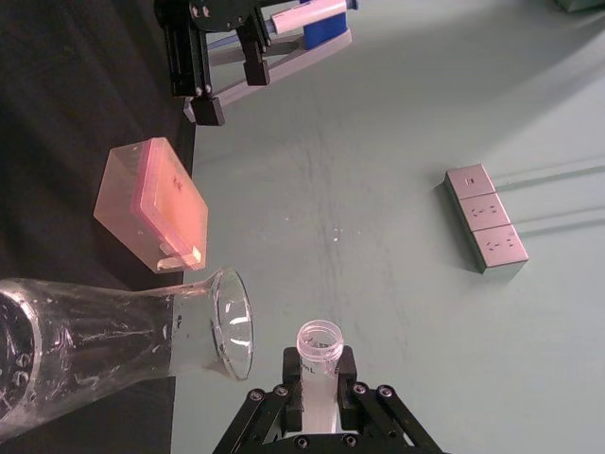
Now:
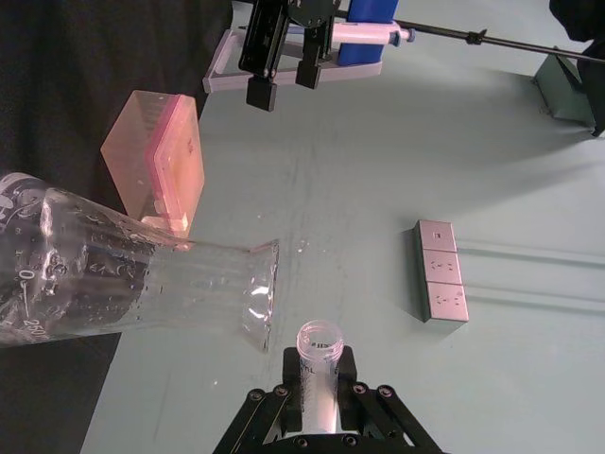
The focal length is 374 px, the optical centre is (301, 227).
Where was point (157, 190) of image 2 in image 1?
[157, 234]
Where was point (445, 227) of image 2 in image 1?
[477, 170]
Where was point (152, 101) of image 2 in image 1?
[128, 154]
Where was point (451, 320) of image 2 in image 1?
[509, 263]
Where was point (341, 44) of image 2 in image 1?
[304, 28]
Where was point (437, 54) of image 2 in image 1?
out of view
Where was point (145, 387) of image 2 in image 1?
[228, 409]
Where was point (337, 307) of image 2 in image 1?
[387, 284]
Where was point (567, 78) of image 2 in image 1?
out of view
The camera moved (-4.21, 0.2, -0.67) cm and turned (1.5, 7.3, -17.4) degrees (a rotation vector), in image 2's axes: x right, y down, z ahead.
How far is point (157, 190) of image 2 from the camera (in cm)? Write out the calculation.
Match in image 1: (157, 234)
Lens distortion: small
With the camera's turn undone = (157, 234) rotated by (-1.5, -7.3, 17.4) degrees = (103, 191)
Parallax in x = 103 − 157 = -54 px
Pixels from centre = 103 − 301 = -198 px
Depth = (focal length × move right − pixels from centre × move ahead) ÷ parallax = (374 × (-4.21) − (-198) × (-0.67)) ÷ (-54) = (-1574.54 − 132.66) ÷ (-54) = -1707.2 ÷ (-54) = 31.6 cm
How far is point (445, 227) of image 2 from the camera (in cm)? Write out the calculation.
Match in image 1: (477, 170)
Lens distortion: small
With the camera's turn undone = (477, 170) rotated by (-1.5, -7.3, 17.4) degrees = (429, 228)
Parallax in x = 429 − 445 = -16 px
Pixels from centre = 429 − 301 = 128 px
Depth = (focal length × move right − pixels from centre × move ahead) ÷ parallax = (374 × (-4.21) − 128 × (-0.67)) ÷ (-16) = (-1574.54 − (-85.76)) ÷ (-16) = -1488.78 ÷ (-16) = 93.0 cm
